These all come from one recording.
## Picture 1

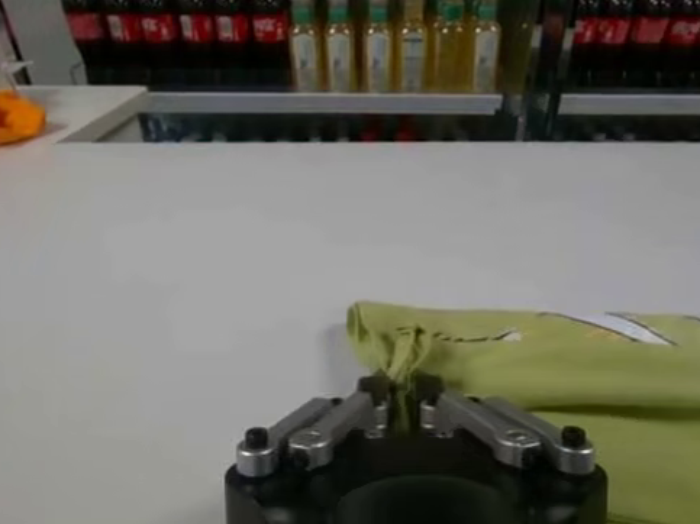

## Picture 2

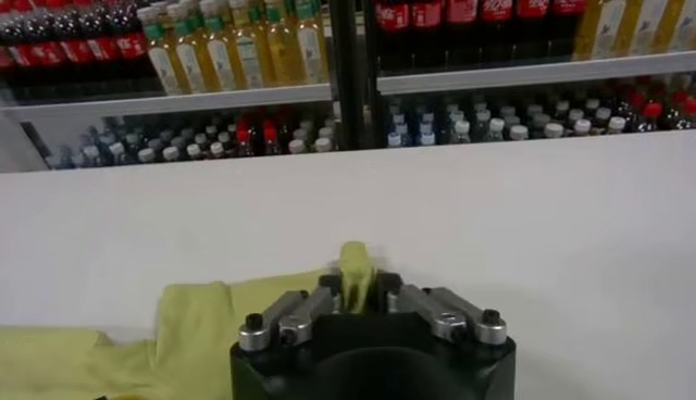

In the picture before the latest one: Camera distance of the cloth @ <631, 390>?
212mm
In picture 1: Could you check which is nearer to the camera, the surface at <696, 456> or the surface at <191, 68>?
the surface at <696, 456>
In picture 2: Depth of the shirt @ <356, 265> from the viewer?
253mm
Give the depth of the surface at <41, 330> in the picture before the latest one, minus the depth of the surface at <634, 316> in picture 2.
81mm
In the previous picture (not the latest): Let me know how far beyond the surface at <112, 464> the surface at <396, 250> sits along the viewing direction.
138mm
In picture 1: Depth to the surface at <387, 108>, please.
989mm
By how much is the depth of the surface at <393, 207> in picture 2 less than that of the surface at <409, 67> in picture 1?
676mm
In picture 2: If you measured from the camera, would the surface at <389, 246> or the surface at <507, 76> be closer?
the surface at <389, 246>
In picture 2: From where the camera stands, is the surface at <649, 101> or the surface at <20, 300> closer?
the surface at <20, 300>
